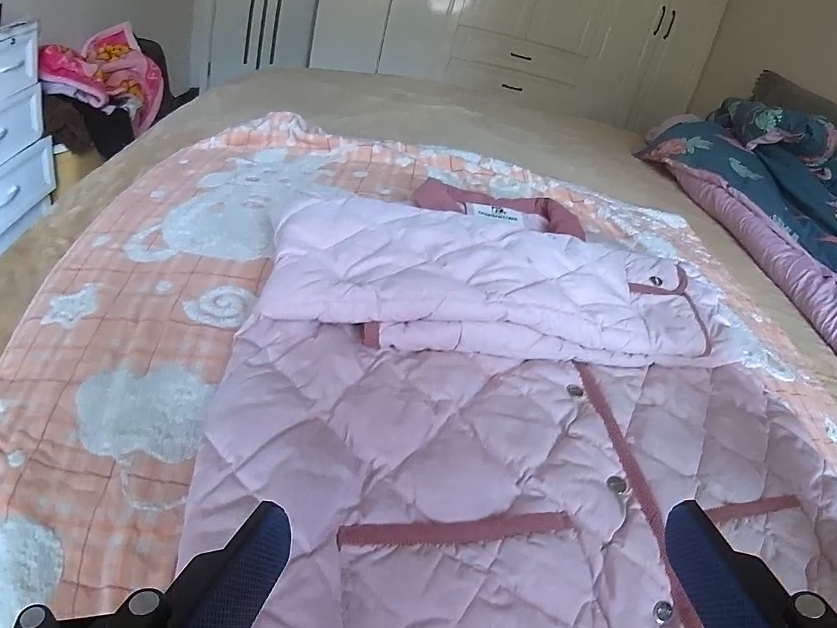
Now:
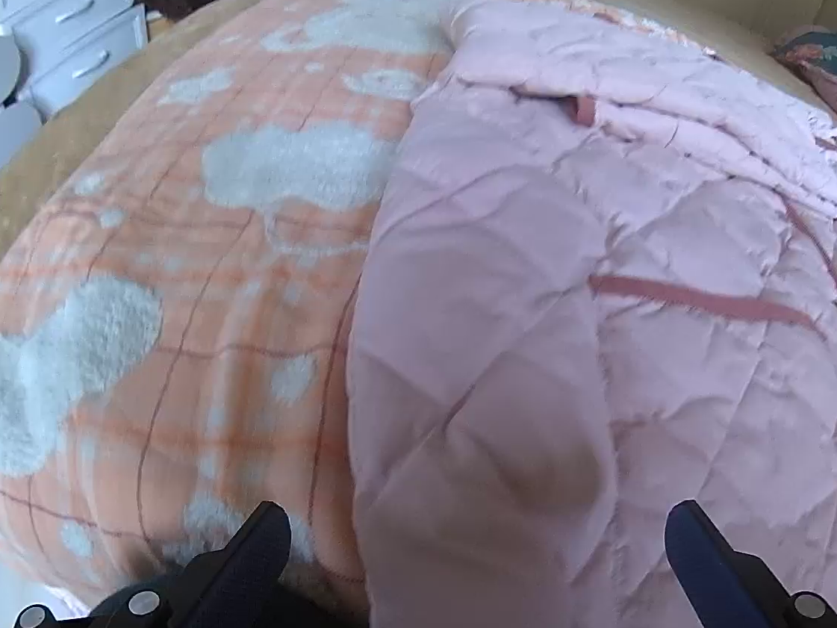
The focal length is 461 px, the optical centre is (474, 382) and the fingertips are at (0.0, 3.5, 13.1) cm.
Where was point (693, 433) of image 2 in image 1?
out of view
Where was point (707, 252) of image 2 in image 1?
[451, 483]
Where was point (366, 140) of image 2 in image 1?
[195, 383]
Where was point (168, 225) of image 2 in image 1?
[57, 469]
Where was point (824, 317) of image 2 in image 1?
[585, 508]
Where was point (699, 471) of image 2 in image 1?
out of view
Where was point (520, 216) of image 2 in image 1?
[284, 487]
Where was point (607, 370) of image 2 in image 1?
[348, 604]
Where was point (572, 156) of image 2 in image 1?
[348, 397]
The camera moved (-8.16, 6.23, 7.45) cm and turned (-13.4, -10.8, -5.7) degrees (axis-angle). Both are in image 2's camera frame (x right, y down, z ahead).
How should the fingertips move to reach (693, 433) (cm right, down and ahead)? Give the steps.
In image 1: out of view, so can't triangulate
Depth ≈ 15.6 cm
Right of the camera ≈ 8.1 cm
Down from the camera ≈ 1.9 cm
Offset = (right, down, depth) - fingertips = (8.1, 1.9, 15.6) - (0.0, 3.5, 13.1) = (8.1, -1.6, 2.5) cm
Between the fingers? no
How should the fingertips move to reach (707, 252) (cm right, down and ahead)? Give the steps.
In image 1: (451, 483)
Lens distortion: too large to triangulate
Depth ≈ 21.3 cm
Right of the camera ≈ 12.2 cm
Down from the camera ≈ -6.8 cm
Offset = (right, down, depth) - fingertips = (12.2, -6.8, 21.3) - (0.0, 3.5, 13.1) = (12.2, -10.3, 8.2) cm
Between the fingers? no
